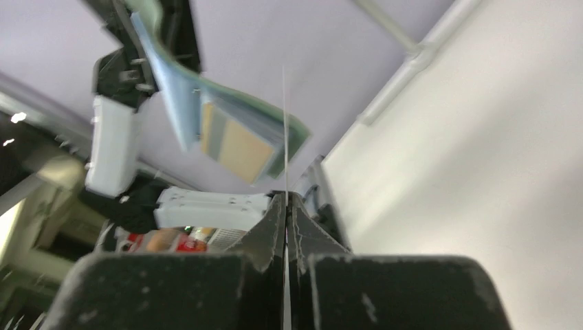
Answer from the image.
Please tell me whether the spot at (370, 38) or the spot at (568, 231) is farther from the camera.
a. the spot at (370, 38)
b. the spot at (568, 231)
a
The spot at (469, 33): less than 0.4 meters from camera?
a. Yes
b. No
b
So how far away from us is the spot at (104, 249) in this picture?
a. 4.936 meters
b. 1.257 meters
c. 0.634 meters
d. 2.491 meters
c
